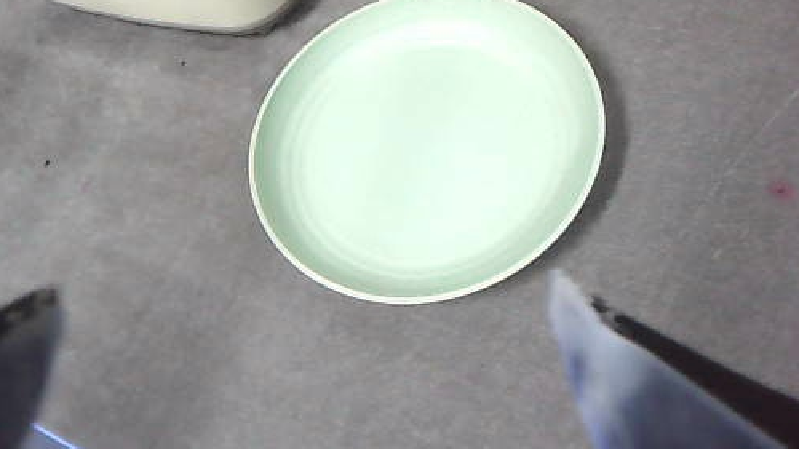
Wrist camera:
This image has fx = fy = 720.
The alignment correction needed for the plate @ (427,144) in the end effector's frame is 6.6 centimeters to the right and 6.6 centimeters down.
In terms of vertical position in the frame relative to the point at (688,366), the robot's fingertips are further up.
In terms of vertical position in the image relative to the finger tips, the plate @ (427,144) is further up.
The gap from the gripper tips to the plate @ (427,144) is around 29.0 centimeters.
